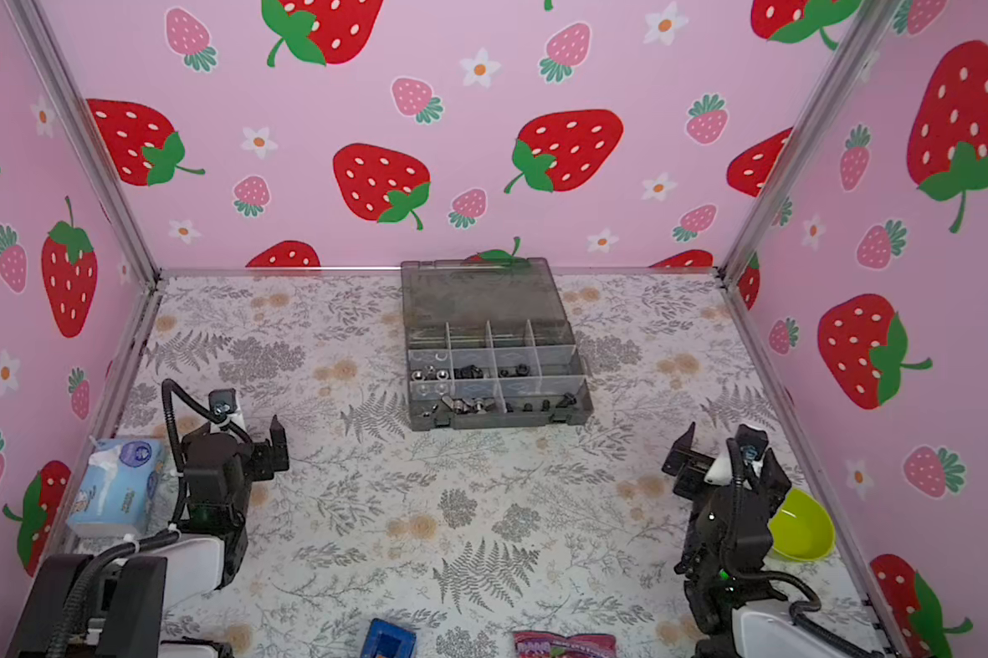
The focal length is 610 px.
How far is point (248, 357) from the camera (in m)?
1.10
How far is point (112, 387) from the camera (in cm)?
111.3
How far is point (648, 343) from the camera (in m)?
1.13
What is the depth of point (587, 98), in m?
1.00
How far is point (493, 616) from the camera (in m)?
0.83
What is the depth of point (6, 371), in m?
0.83
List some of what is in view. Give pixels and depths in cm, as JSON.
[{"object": "silver wing nuts in box", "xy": [463, 405], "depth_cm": 102.3}, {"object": "grey plastic compartment organizer box", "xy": [493, 343], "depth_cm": 115.2}]
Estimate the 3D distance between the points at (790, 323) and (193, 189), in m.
1.10
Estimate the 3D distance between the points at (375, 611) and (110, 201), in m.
0.83
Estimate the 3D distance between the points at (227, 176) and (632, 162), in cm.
72.5
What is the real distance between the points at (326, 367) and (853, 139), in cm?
91.7
